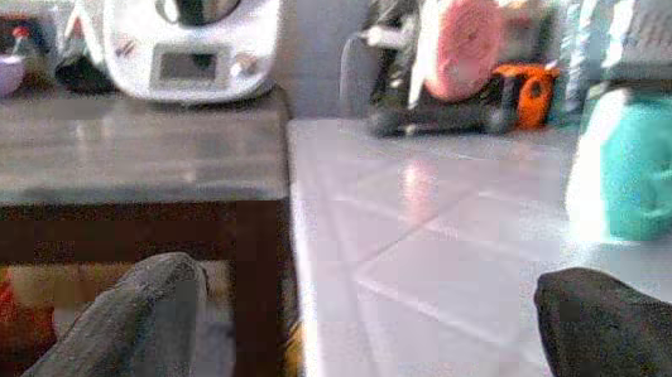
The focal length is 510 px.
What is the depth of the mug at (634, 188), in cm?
31.4
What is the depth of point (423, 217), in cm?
39.4
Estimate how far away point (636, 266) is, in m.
0.318
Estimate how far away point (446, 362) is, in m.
0.227
